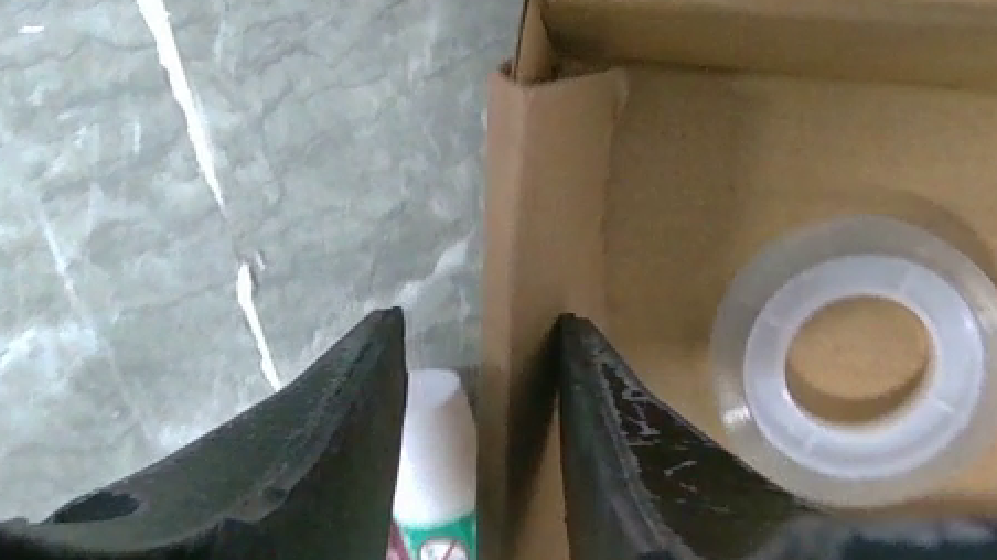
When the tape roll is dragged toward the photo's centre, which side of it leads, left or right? Left.
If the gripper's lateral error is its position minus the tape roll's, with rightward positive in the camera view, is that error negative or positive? Negative.
